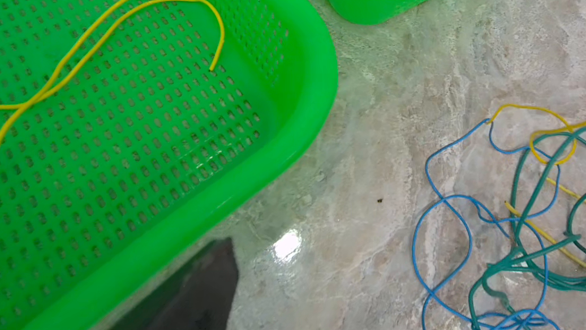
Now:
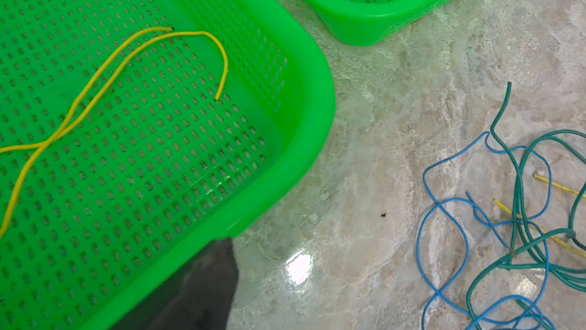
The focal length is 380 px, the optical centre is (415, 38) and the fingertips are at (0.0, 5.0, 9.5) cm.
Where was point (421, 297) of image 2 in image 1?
[415, 287]
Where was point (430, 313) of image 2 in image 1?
[424, 304]
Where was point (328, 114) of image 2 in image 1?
[329, 94]
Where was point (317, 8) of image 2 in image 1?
out of view
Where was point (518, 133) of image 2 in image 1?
[522, 125]
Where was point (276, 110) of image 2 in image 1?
[273, 85]
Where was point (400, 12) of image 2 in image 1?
out of view
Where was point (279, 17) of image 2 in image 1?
out of view
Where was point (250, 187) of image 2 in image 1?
[243, 164]
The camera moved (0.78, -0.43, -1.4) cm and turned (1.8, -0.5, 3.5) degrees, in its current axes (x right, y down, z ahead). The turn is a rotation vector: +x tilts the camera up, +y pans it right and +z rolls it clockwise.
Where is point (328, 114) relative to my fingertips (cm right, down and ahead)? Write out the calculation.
Match in image 1: (329, 94)
Lens distortion: small
Corrected for the turn = (329, 94) rotated by (-1.8, 0.5, -3.5) degrees = (336, 111)
Parallax in x = 336 − 328 = 8 px, too small to triangulate
Estimated depth ≈ 22.2 cm
Right of the camera ≈ -5.1 cm
Down from the camera ≈ 4.2 cm
From the fingertips = (right, down, depth) − fingertips = (-5.1, 4.2, 22.2) − (0.0, 5.0, 9.5) = (-5.1, -0.8, 12.7) cm
Between the fingers? no
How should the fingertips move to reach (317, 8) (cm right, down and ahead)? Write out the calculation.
Match in image 1: out of view, so can't triangulate
Estimated depth ≈ 26.6 cm
Right of the camera ≈ -6.9 cm
Down from the camera ≈ -1.9 cm
From the fingertips = (right, down, depth) − fingertips = (-6.9, -1.9, 26.6) − (0.0, 5.0, 9.5) = (-6.9, -6.9, 17.1) cm
Between the fingers? no
